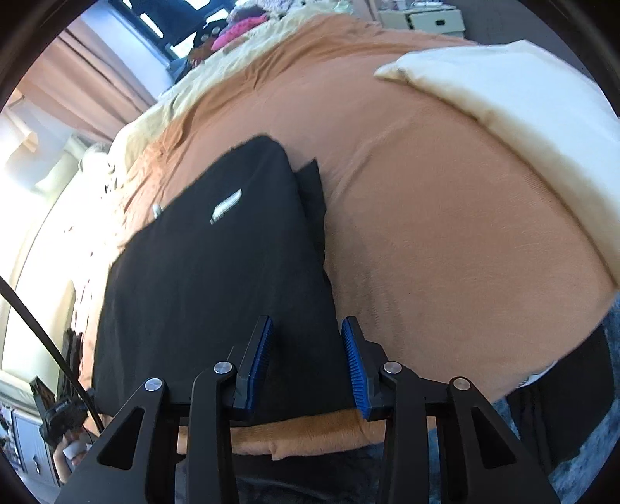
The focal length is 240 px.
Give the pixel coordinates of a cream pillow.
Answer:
[523,124]

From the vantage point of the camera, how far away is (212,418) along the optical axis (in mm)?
50

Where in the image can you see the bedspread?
[446, 233]

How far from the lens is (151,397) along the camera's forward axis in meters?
0.054

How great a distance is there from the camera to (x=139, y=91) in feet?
3.225

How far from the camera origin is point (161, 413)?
51 millimetres

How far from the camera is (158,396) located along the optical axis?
5.5 cm

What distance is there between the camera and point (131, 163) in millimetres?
798
